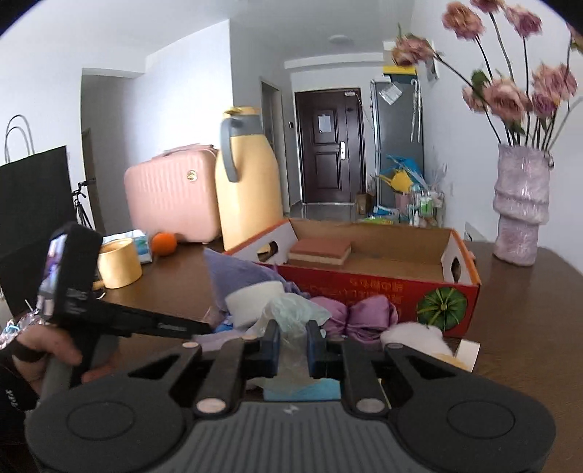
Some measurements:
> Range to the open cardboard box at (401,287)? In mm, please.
274 millimetres.
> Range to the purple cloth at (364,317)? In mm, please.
261 millimetres.
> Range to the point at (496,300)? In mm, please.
320 millimetres.
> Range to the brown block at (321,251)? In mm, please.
467 millimetres.
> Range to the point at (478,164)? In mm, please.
1073 millimetres.
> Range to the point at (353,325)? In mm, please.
266 millimetres.
